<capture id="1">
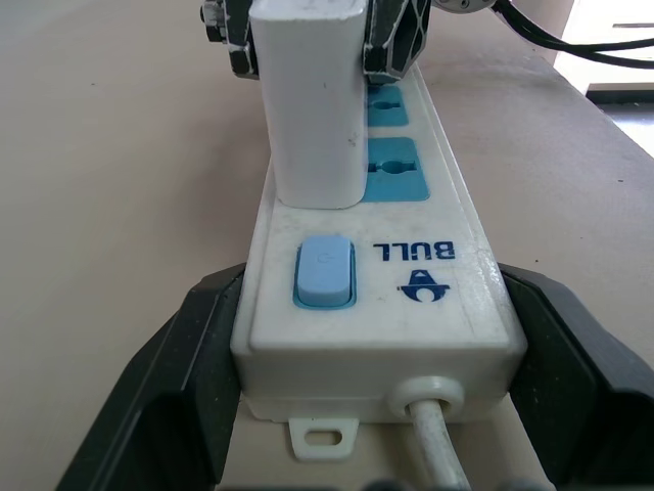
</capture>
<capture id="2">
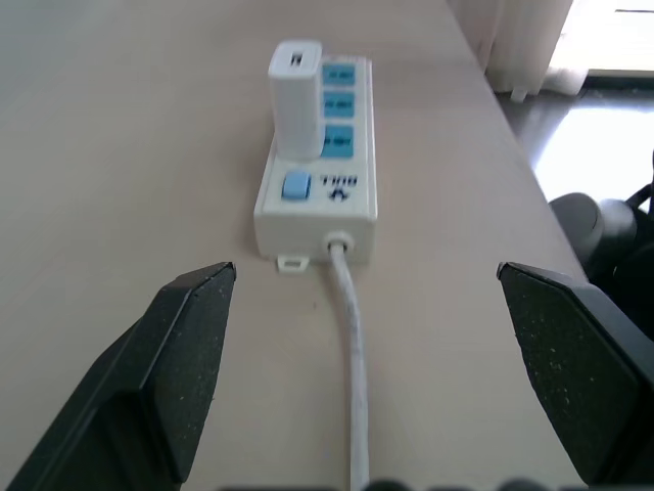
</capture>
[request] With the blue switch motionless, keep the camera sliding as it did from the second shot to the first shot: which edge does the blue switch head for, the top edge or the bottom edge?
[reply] the bottom edge
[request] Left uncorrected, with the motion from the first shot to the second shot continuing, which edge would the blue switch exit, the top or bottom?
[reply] top
